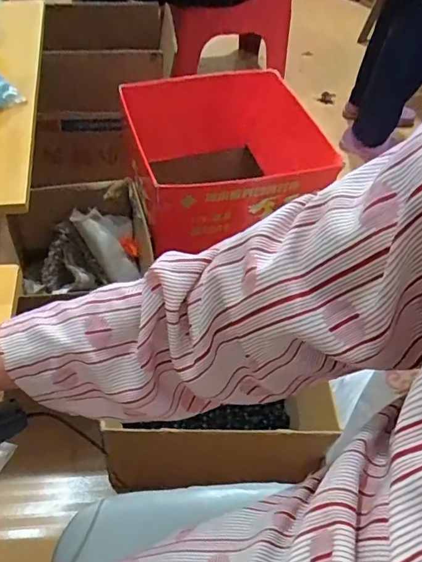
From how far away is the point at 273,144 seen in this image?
1.084 m

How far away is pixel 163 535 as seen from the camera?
1.454ft

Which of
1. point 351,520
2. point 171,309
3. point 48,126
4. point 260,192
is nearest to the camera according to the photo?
point 351,520

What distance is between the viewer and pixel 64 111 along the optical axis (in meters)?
1.180

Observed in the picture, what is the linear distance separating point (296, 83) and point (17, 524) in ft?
6.465

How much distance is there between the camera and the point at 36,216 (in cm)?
99.9

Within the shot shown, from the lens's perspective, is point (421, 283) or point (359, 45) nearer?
point (421, 283)

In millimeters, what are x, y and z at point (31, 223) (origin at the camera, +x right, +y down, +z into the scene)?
(-388, -121, 999)

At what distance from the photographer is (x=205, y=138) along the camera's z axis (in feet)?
3.819

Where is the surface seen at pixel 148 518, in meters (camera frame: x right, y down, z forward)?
(-0.063, 0.244, 0.448)

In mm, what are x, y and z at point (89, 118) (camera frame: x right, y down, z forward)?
(-308, -397, 1209)

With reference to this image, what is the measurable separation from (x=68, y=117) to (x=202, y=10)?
673 mm

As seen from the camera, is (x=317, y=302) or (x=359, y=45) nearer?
(x=317, y=302)

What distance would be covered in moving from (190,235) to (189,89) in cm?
35.6

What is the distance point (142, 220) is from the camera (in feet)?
3.126

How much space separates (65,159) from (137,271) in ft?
1.478

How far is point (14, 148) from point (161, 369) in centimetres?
45.4

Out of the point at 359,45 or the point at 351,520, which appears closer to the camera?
the point at 351,520

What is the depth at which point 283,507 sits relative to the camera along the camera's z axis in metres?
0.272

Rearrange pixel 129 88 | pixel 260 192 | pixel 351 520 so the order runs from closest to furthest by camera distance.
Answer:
1. pixel 351 520
2. pixel 260 192
3. pixel 129 88

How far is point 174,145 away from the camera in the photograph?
1181 mm

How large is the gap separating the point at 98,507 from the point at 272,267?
355 millimetres

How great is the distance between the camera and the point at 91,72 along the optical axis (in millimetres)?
1145
